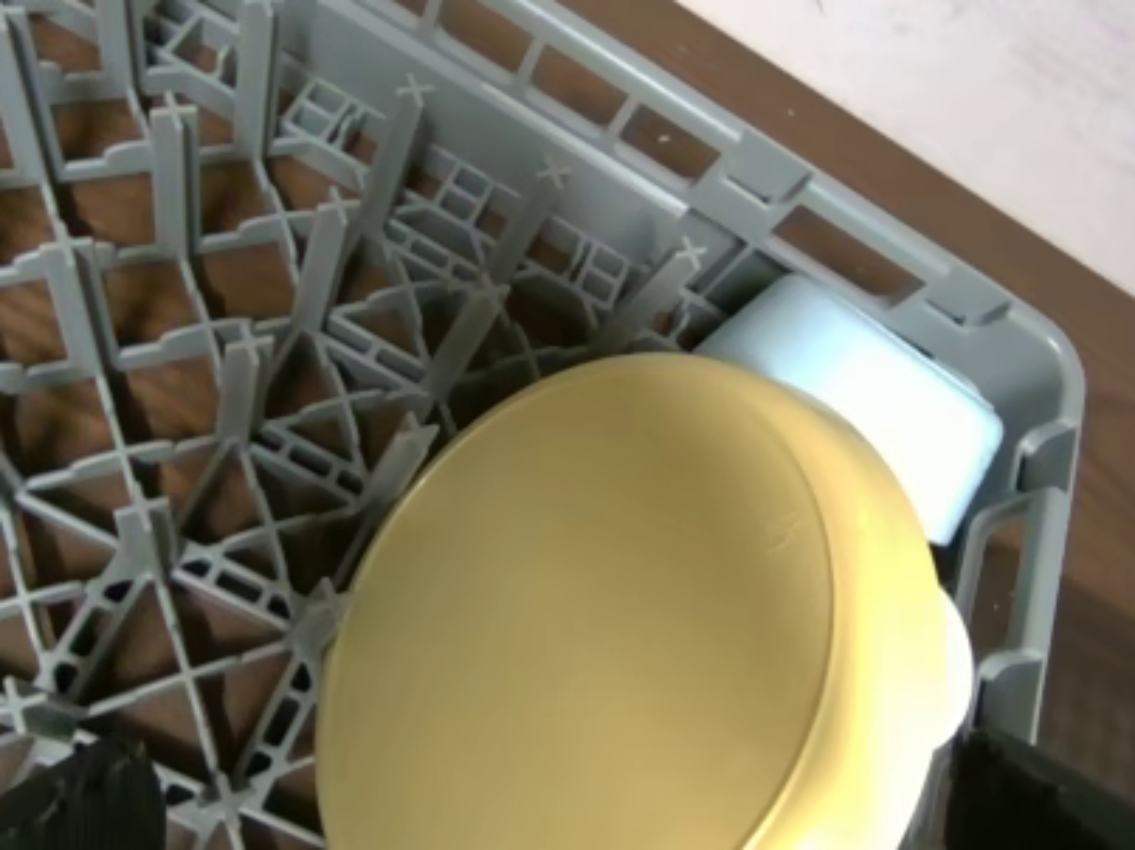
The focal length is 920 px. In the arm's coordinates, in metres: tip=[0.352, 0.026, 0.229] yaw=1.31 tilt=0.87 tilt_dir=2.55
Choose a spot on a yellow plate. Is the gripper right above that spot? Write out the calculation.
Yellow plate: at (637, 671)
Spot straight below the gripper: (309, 788)
Error right in the image ≈ 0.061 m
Error up in the image ≈ 0.026 m
Image right, in the arm's axes = (cos(yaw), sin(yaw)) = (cos(1.31), sin(1.31)) = (0.258, 0.966)
Image up, in the arm's axes = (-sin(yaw), cos(yaw)) = (-0.966, 0.258)
Move = error right × image right + error up × image up = 0.061 × (0.258, 0.966) + 0.026 × (-0.966, 0.258) = (-0.009, 0.066) m
Target = tip + move = (0.352, 0.026) + (-0.009, 0.066) = (0.343, 0.092) m
Length of the move = √((-0.009)² + 0.066²) = 0.067 m
Lined up (within 0.02 m)? 0.067 ≥ 0.02, so no
